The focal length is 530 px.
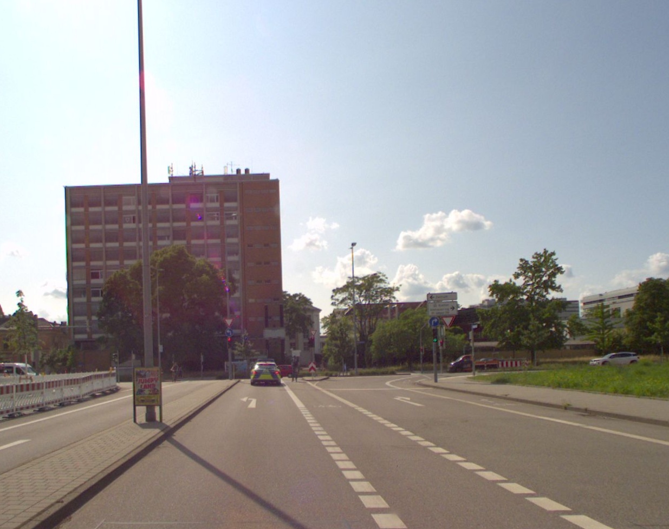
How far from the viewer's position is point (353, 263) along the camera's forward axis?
52.2 m

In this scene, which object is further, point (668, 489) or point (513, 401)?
point (513, 401)

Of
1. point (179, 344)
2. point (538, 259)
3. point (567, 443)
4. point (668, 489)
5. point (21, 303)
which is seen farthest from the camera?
point (538, 259)

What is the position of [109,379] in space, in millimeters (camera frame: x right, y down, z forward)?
(-12685, 6229, 27460)

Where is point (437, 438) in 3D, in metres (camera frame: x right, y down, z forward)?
(2.00, 3.40, 10.43)

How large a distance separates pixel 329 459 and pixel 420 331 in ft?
200

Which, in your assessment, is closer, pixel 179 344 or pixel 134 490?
pixel 134 490

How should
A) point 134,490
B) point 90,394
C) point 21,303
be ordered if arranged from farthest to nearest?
point 21,303, point 90,394, point 134,490

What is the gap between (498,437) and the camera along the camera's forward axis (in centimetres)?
1058

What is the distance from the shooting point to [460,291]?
1263 inches

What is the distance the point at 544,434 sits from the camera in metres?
11.1

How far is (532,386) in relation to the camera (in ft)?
79.6

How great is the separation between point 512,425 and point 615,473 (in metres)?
5.30

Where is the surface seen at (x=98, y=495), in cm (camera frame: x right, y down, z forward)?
(-270, 257, 535)

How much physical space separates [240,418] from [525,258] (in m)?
70.2

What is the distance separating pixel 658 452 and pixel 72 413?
15250 millimetres

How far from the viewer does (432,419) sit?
13659 millimetres

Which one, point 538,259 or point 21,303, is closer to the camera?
point 21,303

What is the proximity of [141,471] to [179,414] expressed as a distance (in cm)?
658

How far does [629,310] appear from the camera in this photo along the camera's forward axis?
80.3 meters

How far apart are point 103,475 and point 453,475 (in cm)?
461

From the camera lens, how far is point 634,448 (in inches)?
374

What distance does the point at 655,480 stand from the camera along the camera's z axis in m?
6.97
